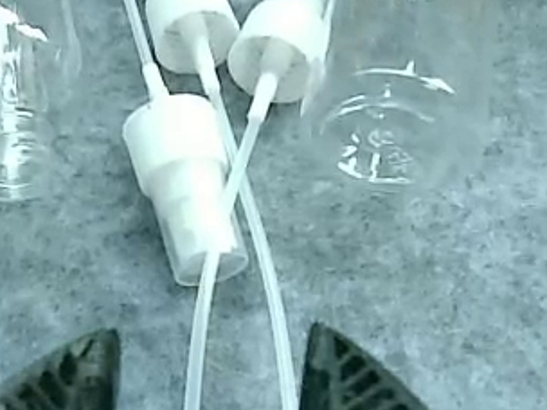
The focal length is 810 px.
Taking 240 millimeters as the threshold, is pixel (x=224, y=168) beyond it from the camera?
No
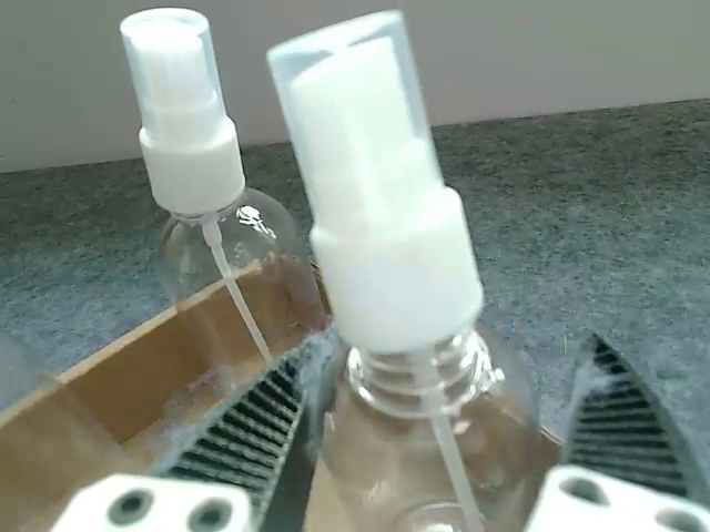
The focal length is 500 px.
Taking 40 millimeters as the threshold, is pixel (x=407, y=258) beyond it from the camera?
Yes
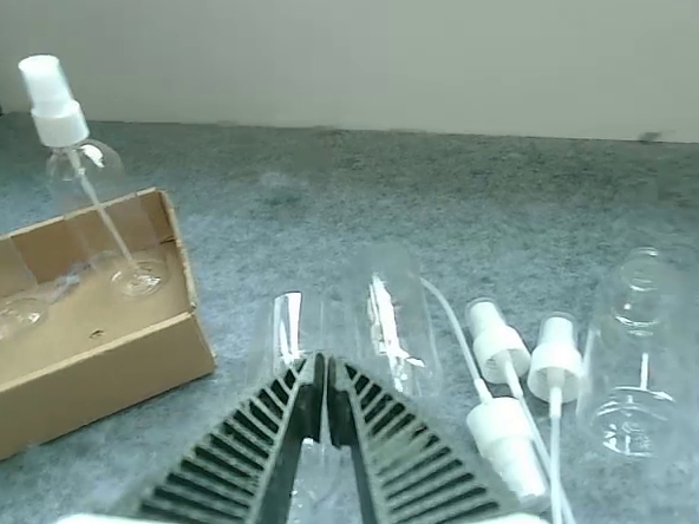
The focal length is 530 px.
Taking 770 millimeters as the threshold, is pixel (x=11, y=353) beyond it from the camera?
No
